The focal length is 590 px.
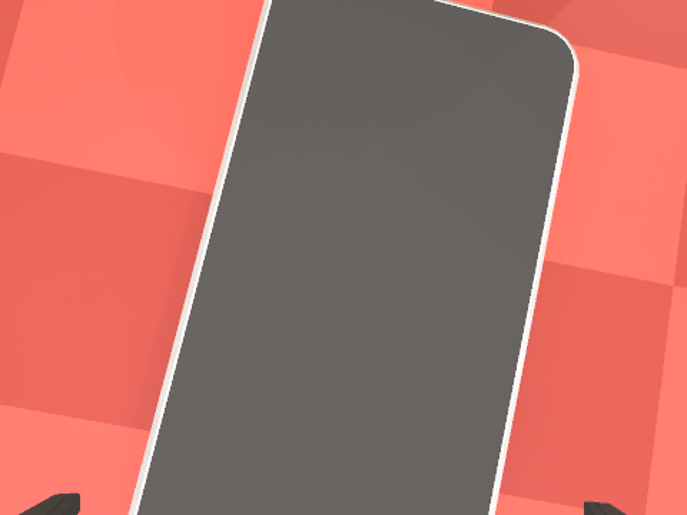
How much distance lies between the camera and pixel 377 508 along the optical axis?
0.407 ft

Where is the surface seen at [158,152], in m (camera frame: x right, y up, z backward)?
(-0.043, 0.025, -0.137)

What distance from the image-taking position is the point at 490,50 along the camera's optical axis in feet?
0.448

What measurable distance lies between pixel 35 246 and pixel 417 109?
92 mm

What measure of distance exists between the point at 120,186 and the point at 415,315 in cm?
7.4

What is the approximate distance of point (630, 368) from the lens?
13.9cm

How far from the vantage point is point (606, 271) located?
0.141m

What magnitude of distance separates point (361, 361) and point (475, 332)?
0.026 metres

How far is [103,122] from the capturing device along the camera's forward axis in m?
0.137

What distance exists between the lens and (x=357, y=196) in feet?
0.430

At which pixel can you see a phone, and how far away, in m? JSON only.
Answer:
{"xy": [365, 266], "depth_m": 0.129}

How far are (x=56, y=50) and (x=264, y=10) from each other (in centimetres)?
5.0

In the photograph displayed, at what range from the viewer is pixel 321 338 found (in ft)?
0.417

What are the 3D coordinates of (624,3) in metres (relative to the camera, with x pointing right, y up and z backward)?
(0.072, 0.065, -0.149)

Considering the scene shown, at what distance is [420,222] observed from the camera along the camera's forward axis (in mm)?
131
